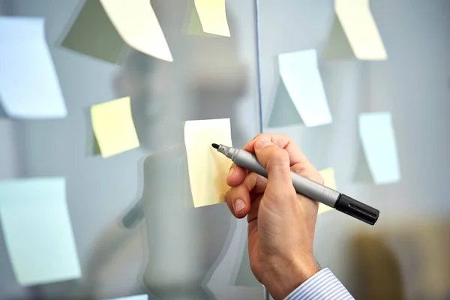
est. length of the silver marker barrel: 14 cm
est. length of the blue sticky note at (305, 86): 8 cm
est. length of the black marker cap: 4 cm
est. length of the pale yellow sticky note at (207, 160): 7 cm
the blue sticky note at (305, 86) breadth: 5 cm
